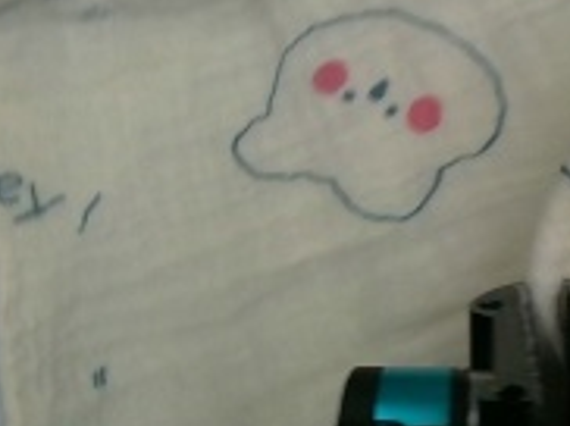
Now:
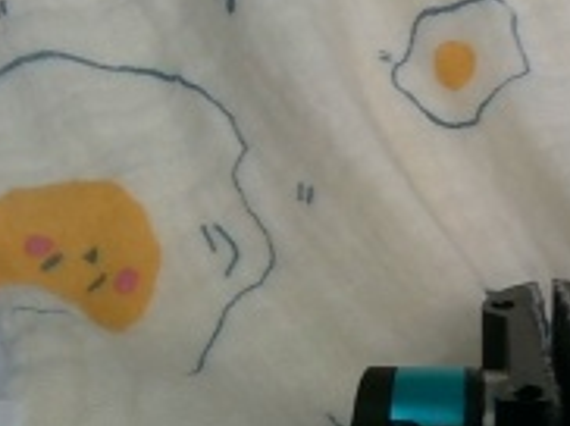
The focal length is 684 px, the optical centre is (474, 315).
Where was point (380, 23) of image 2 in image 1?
out of view
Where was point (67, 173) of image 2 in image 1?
out of view
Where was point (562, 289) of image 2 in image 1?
on the gripper
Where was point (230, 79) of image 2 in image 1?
out of view
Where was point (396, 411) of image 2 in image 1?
on the gripper
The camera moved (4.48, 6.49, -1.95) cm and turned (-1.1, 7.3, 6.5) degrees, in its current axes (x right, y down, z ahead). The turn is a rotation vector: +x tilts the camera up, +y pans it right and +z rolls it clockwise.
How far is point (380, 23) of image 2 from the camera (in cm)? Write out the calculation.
Same point in image 1: out of view, so can't triangulate
Estimated depth ≈ 14.2 cm
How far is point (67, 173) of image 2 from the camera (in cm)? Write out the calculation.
Same point in image 1: out of view, so can't triangulate
Estimated depth ≈ 13.0 cm
